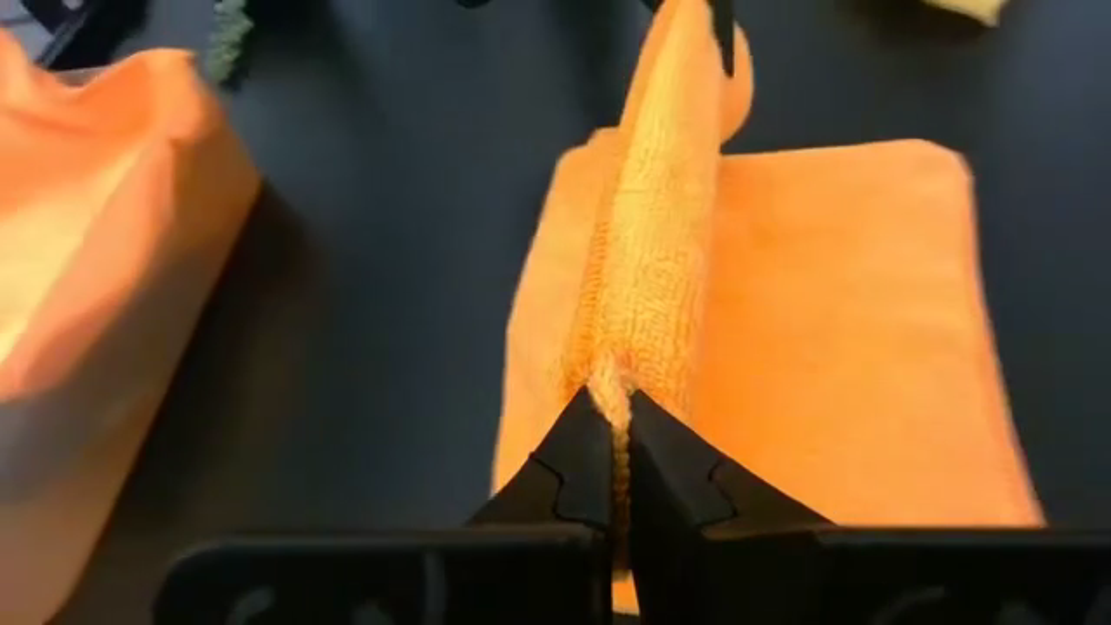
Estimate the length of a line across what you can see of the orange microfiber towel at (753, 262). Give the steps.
True size ~ 18.0 cm
Edges: (527, 259), (975, 265)
Size in pixels = sqrt((975 - 527)**2 + (265 - 259)**2) = 448 px
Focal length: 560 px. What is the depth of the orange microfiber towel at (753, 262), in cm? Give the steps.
Distance = focal length * true size / size in pixels = 560 * 18.0 / 448 = 22.5 cm
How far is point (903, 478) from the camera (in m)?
0.183
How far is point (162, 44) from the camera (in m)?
0.421
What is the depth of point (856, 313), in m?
0.212
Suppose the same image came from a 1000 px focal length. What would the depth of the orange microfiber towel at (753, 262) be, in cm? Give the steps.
Distance = focal length * true size / size in pixels = 1000 * 18.0 / 448 = 40.2 cm
